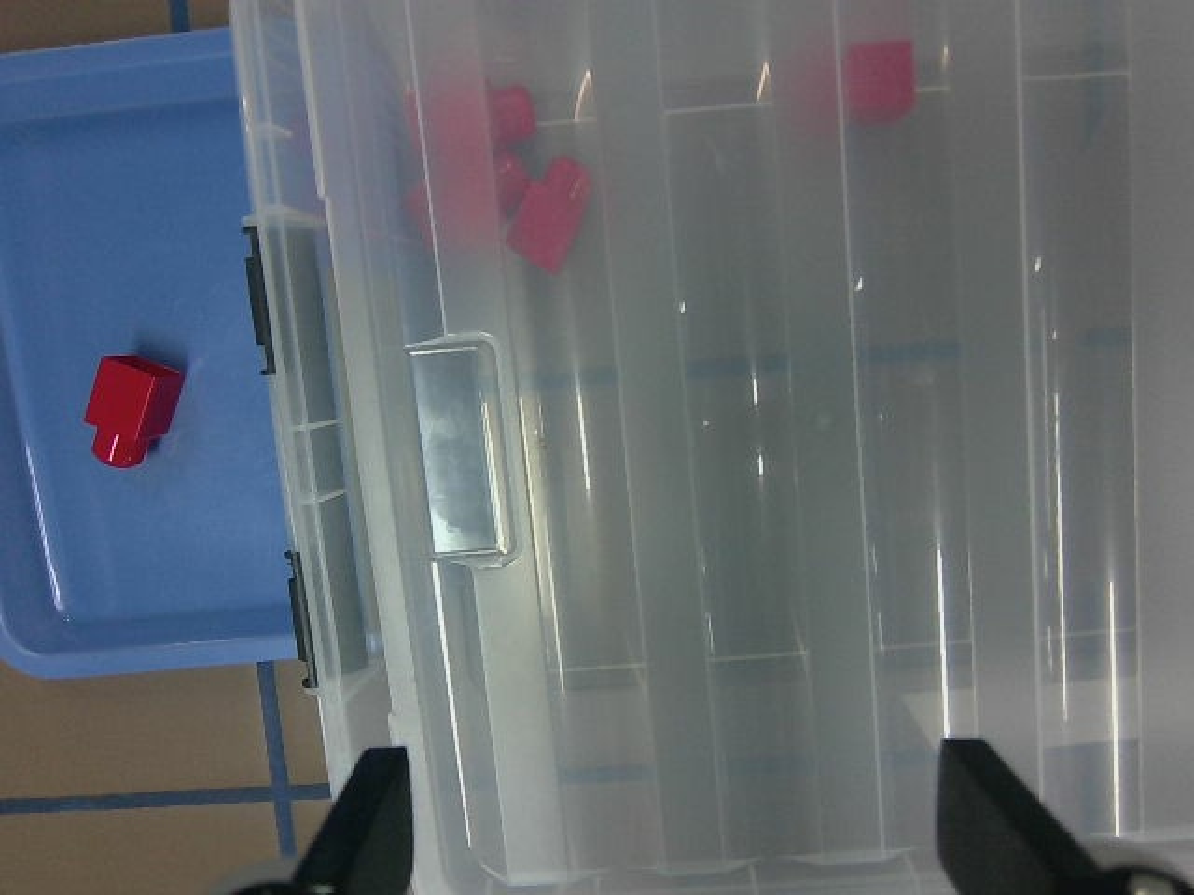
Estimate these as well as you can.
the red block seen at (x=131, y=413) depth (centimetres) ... 46.3
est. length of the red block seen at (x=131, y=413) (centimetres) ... 6.2
